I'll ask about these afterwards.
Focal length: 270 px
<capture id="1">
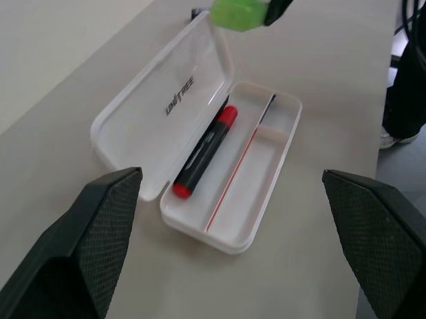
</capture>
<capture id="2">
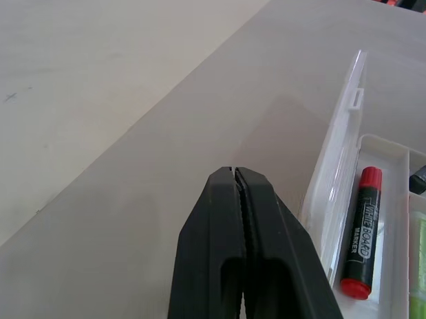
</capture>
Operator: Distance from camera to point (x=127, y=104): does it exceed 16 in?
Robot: no
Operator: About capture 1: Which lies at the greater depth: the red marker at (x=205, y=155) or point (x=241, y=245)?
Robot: the red marker at (x=205, y=155)
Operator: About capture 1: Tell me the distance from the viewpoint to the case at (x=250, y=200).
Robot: around 9.8 in
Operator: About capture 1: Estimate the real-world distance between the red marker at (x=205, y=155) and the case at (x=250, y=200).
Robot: around 2.4 in
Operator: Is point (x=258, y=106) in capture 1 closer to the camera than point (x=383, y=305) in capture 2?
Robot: no
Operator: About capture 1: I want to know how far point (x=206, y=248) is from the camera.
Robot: around 8.8 in
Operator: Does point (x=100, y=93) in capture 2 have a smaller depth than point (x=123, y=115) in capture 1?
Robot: no
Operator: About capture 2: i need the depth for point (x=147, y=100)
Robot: around 11.7 in
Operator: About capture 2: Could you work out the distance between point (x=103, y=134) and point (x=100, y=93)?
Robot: around 2.5 in
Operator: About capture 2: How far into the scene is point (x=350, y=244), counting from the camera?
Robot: around 7.4 in
